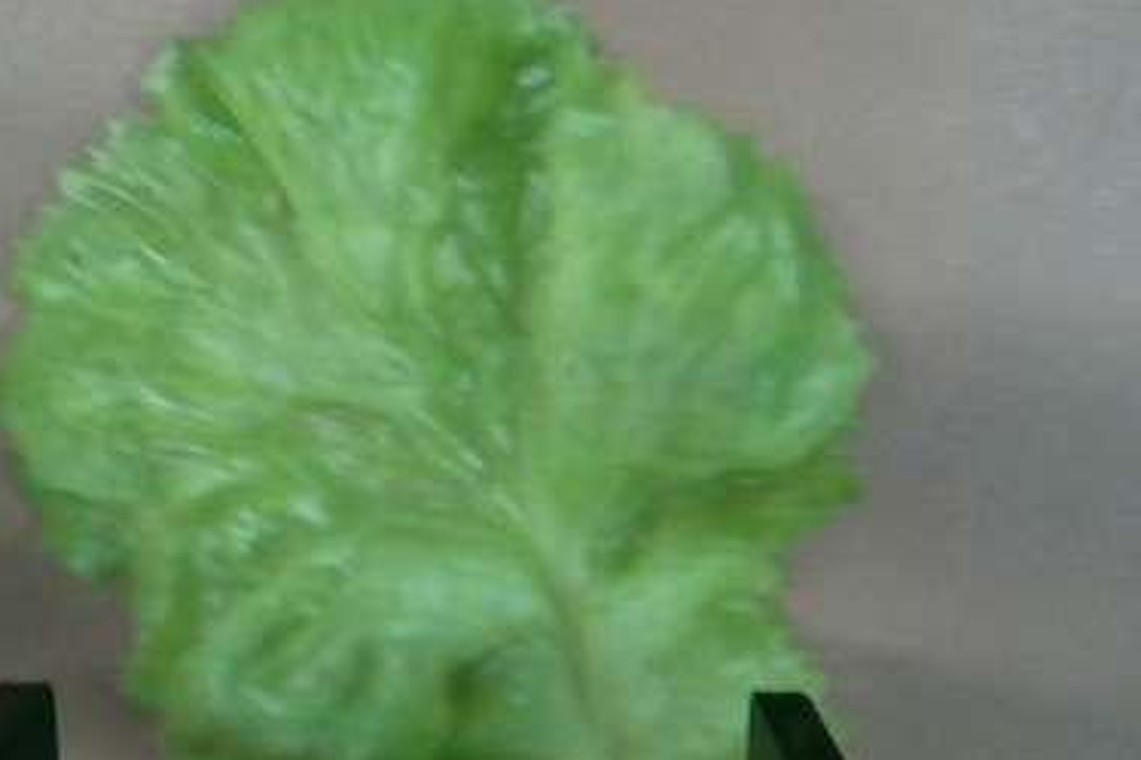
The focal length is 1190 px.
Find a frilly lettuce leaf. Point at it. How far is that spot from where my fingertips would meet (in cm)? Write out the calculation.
Where the fingertips would meet: pixel (412, 719), depth ≈ 16.4 cm
Frilly lettuce leaf: pixel (437, 361), depth ≈ 16.7 cm
Ahead = object depth − fingertip depth = 16.7 − 16.4 = 0.3 cm
Right of the fingertips ≈ 0.3 cm
Down from the fingertips ≈ -5.0 cm
Total distance = √(ahead² + right² + down²) = √(0.3² + 0.3² + (-5.0)²) = 5.0 cm
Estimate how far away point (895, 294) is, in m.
0.178
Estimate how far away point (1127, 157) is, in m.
0.175
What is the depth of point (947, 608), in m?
0.184
